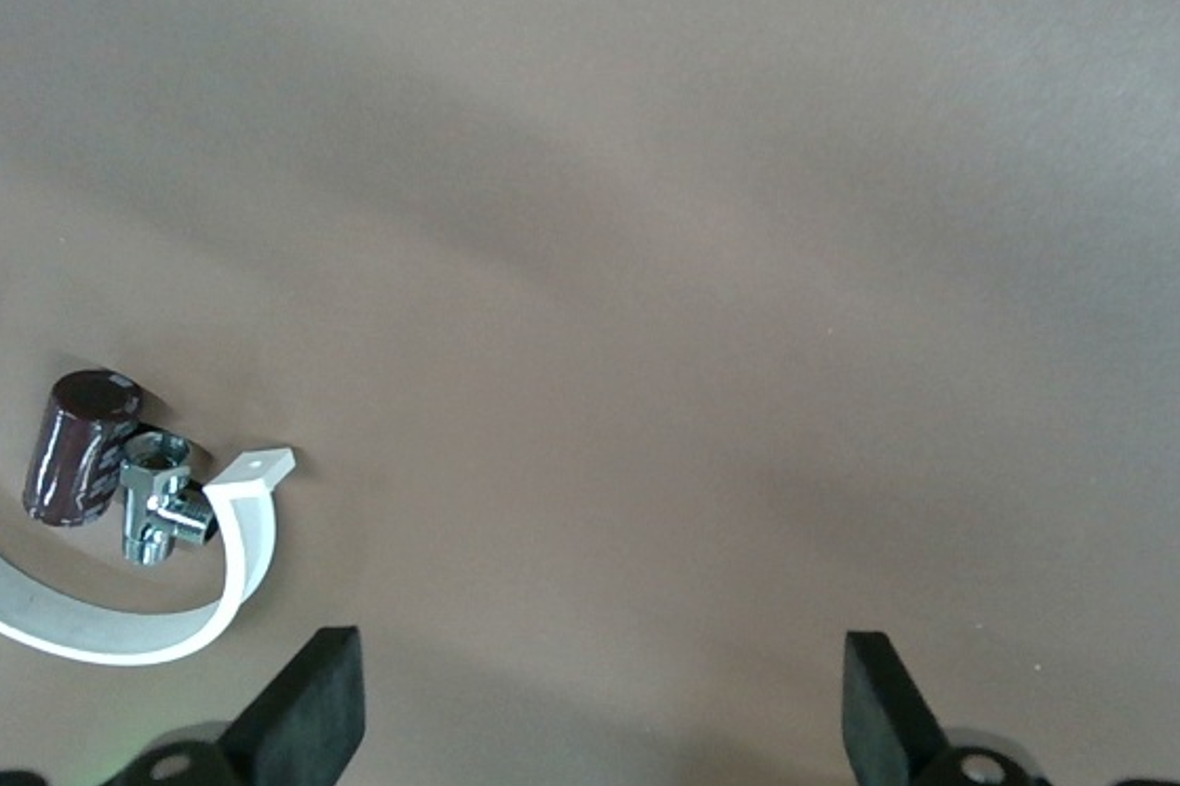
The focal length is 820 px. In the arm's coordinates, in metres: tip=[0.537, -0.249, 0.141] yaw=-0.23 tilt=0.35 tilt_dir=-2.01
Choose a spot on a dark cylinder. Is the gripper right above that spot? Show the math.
Dark cylinder: at (79, 447)
Going straight down, the gripper lands at: (653, 368)
Gap right in the picture: about -0.217 m
Gap up in the picture: about -0.026 m
Picture right, in the arm's axes = (cos(yaw), sin(yaw)) = (cos(-0.23), sin(-0.23)) = (0.974, -0.228)
Picture up, in the arm's axes = (-sin(yaw), cos(yaw)) = (0.228, 0.974)
Move = gap right * picture right + gap up * picture up = -0.217 * (0.974, -0.228) + (-0.026) * (0.228, 0.974) = (-0.217, 0.024) m
New position = tip + move = (0.537, -0.249) + (-0.217, 0.024) = (0.320, -0.225) m
Distance to move = sqrt((-0.217)^2 + 0.024^2) = 0.218 m
Lined up (within 0.02 m)? 0.218 >= 0.02, so no
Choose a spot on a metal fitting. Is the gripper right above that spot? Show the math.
Metal fitting: at (159, 498)
Going straight down, the gripper lands at: (653, 368)
Gap right in the picture: about -0.197 m
Gap up in the picture: about -0.053 m
Picture right, in the arm's axes = (cos(yaw), sin(yaw)) = (cos(-0.23), sin(-0.23)) = (0.974, -0.228)
Picture up, in the arm's axes = (-sin(yaw), cos(yaw)) = (0.228, 0.974)
Move = gap right * picture right + gap up * picture up = -0.197 * (0.974, -0.228) + (-0.053) * (0.228, 0.974) = (-0.204, -0.007) m
New position = tip + move = (0.537, -0.249) + (-0.204, -0.007) = (0.333, -0.256) m
Distance to move = sqrt((-0.204)^2 + (-0.007)^2) = 0.204 m
Lined up (within 0.02 m)? 0.204 >= 0.02, so no
